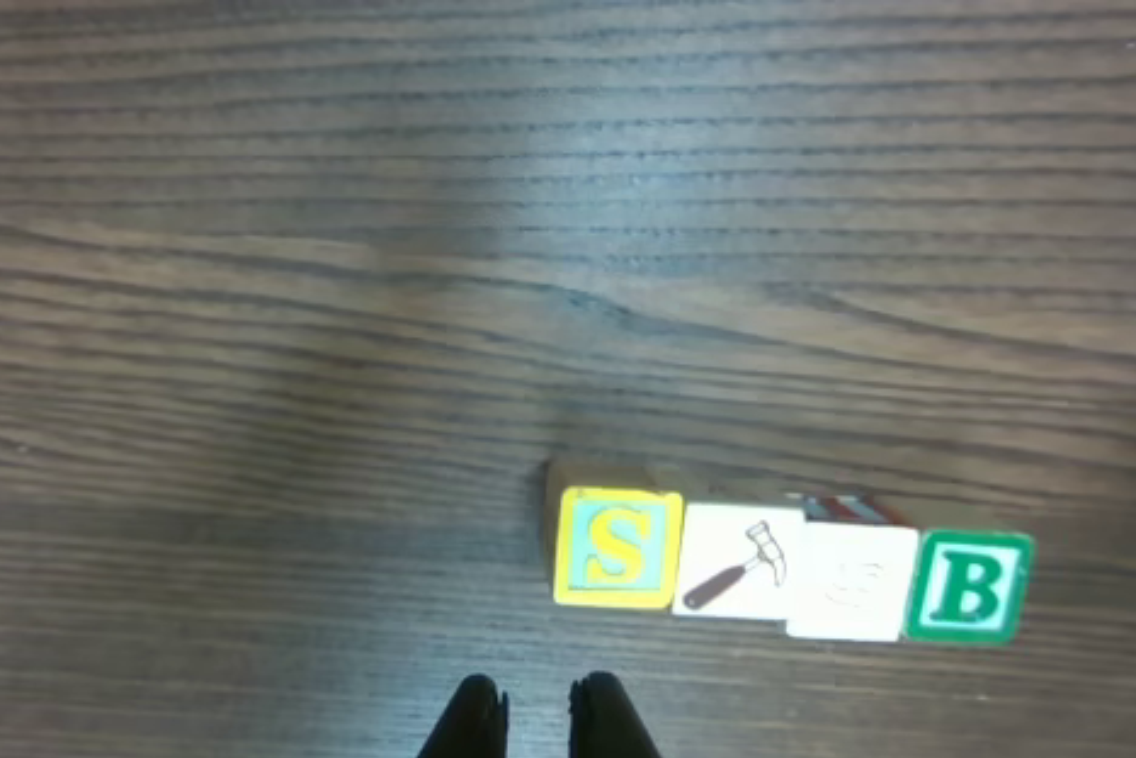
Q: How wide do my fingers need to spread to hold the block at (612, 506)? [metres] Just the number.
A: 0.031
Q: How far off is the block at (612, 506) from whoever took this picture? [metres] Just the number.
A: 0.185
